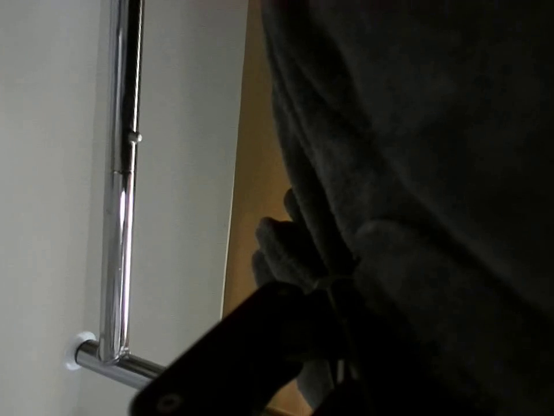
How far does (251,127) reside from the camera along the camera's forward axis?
3.557ft

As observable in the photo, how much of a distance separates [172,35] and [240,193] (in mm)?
533

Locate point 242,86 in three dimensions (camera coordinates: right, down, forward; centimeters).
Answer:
(-8.7, -31.2, 109.5)

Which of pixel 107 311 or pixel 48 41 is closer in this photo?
pixel 107 311

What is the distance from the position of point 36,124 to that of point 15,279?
470 mm

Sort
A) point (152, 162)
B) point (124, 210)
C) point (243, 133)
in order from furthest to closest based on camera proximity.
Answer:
point (152, 162)
point (243, 133)
point (124, 210)

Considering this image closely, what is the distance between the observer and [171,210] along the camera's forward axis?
1.31 m

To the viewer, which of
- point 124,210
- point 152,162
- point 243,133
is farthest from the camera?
point 152,162

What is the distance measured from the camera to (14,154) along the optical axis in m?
1.31

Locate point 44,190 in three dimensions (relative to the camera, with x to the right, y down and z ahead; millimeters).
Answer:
(-718, -54, 1358)

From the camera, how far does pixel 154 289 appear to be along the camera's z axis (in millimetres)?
1362

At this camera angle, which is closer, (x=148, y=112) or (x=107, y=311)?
(x=107, y=311)

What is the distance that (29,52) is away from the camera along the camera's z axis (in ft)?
4.26

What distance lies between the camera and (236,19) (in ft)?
3.80

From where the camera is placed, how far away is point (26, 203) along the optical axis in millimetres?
1328

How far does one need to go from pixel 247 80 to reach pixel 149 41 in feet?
1.36

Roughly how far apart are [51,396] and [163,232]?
0.59 m

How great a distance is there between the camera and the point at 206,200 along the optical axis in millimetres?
1249

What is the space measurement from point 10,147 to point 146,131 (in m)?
0.39

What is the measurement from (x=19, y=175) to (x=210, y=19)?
73.3 cm

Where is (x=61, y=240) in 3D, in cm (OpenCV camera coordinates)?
(-68.7, 10.5, 140.1)

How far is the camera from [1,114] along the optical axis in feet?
4.19
